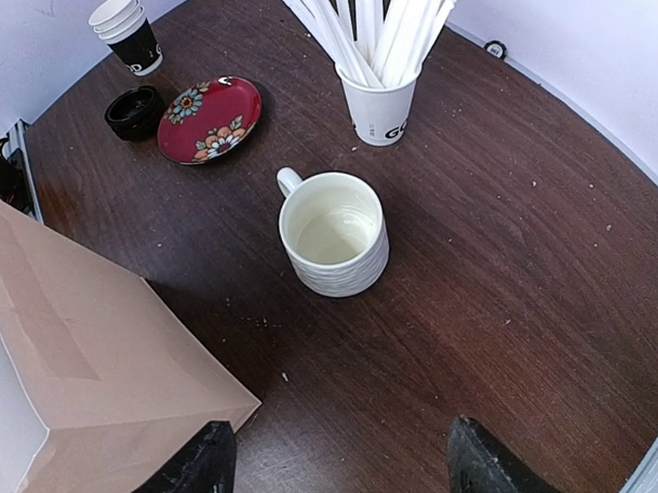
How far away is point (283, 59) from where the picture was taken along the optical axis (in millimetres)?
512

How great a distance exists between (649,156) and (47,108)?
110.6cm

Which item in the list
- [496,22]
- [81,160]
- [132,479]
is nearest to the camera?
[132,479]

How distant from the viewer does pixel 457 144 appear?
42.0 centimetres

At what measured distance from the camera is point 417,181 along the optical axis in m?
0.408

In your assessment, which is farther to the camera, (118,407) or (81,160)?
(81,160)

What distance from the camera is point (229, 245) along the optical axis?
0.408 meters

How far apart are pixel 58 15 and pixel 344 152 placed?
68.8cm

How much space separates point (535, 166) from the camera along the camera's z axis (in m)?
0.397

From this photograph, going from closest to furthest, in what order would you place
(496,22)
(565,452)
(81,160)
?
(565,452) → (496,22) → (81,160)

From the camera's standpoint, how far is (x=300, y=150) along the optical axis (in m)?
0.443

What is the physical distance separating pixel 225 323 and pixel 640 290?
484 mm

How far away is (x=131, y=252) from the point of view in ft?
1.386

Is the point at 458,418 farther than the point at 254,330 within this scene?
No

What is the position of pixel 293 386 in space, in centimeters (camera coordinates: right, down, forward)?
(-3.6, 13.9, 34.5)

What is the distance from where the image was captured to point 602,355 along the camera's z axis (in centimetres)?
30.9

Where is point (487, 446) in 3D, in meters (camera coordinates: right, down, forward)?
(0.038, 0.048, 0.073)

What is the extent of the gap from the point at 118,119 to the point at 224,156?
0.198 meters

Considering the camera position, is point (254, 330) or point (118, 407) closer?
point (118, 407)

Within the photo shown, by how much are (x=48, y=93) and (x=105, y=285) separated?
2.230ft

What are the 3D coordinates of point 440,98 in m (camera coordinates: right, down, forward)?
(0.148, -0.198, 0.449)

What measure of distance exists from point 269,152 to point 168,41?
0.389 meters

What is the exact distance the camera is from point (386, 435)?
31.7cm
